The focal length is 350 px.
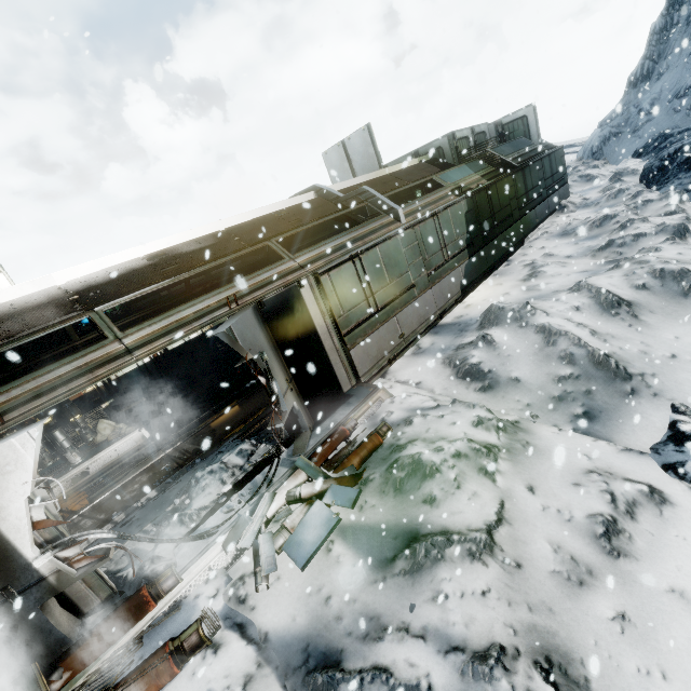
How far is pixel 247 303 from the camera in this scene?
20.8 feet

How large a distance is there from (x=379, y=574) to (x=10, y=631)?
4259 mm

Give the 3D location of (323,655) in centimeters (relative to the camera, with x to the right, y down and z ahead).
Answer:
(-23, 318, 354)

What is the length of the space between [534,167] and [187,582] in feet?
60.1

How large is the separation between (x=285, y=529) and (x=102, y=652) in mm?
2432

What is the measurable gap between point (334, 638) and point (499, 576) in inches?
73.8

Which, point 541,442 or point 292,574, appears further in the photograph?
point 541,442

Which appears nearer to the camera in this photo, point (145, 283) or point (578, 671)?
point (578, 671)

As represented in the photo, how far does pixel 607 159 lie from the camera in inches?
1057

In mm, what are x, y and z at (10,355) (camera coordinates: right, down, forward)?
(-8657, 265, 8922)

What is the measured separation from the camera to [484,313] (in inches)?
349

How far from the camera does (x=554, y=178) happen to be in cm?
1675

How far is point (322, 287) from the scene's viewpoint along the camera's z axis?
7219mm

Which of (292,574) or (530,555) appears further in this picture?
(292,574)

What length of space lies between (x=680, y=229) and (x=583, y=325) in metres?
6.50

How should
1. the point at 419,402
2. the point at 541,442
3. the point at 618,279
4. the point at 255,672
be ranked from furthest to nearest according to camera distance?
the point at 618,279
the point at 419,402
the point at 541,442
the point at 255,672

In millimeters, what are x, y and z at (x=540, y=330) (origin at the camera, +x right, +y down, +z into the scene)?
(4162, -311, 7379)

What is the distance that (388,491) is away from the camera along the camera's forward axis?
16.4ft

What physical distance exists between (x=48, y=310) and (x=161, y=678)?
5796 millimetres

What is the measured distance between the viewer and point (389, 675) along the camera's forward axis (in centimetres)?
306

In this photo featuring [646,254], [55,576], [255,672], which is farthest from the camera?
[646,254]

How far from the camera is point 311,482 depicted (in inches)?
233

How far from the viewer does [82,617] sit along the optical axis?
4.61m
